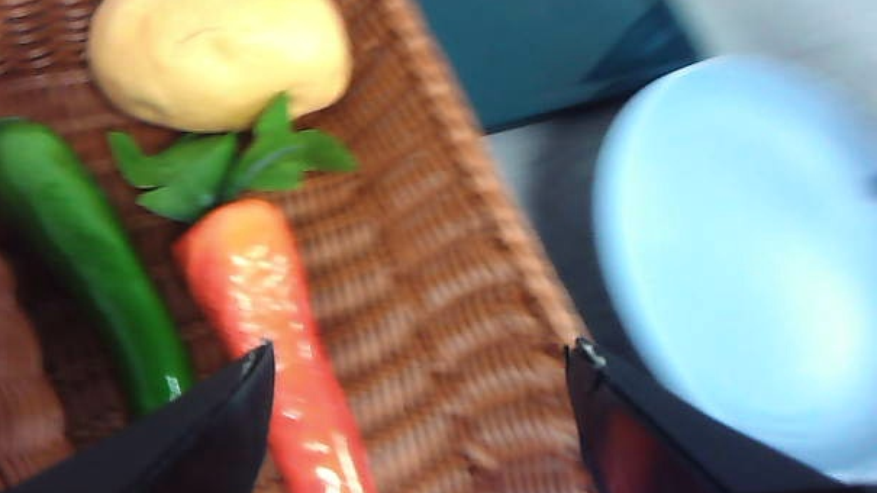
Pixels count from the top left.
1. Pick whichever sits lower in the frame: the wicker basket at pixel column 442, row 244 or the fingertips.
The fingertips
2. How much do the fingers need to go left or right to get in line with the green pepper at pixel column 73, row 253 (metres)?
Left by 0.110 metres
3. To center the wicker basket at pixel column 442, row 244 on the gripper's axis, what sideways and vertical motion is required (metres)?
Right by 0.008 metres, then down by 0.026 metres
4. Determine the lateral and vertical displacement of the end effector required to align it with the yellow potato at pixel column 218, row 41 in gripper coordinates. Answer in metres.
Left by 0.071 metres, then up by 0.053 metres
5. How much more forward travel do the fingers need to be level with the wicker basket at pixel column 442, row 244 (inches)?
5.1 inches
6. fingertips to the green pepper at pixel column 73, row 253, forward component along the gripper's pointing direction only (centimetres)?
7.8 centimetres
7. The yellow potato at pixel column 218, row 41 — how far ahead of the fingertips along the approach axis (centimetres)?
12.2 centimetres
